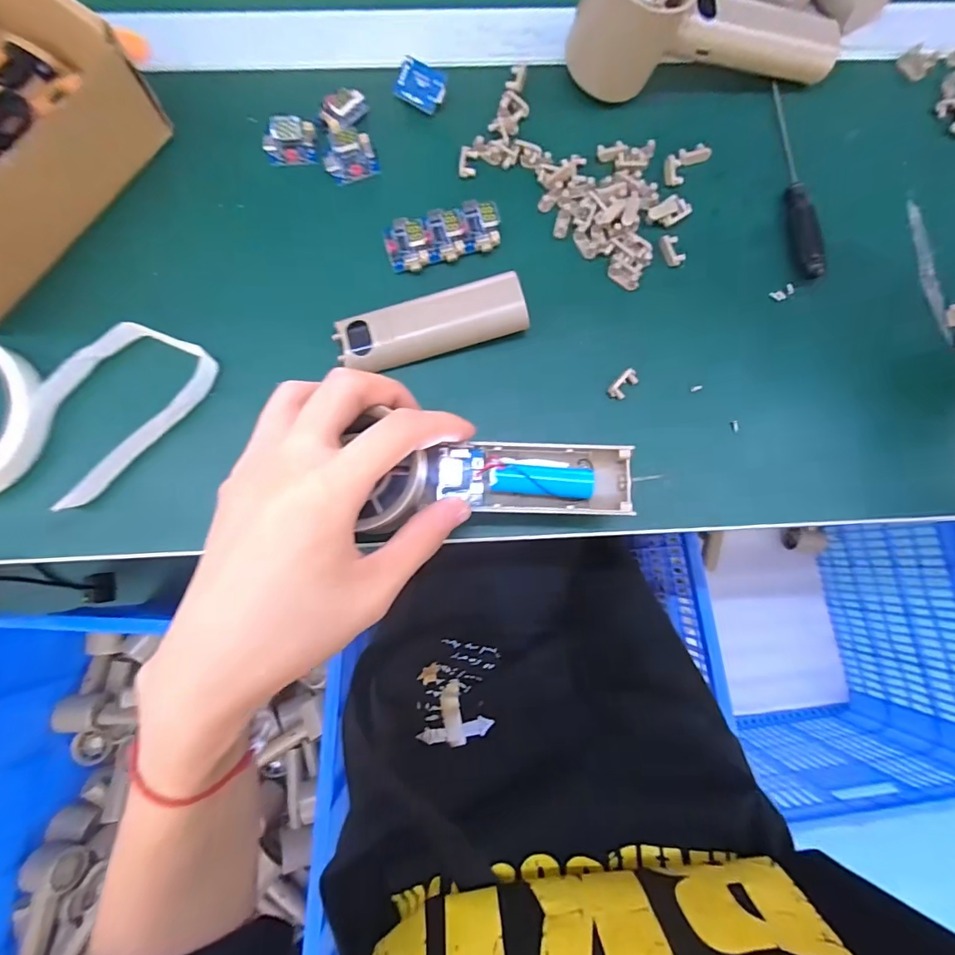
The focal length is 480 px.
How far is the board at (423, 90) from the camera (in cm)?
28.9
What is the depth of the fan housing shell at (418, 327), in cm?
26.5
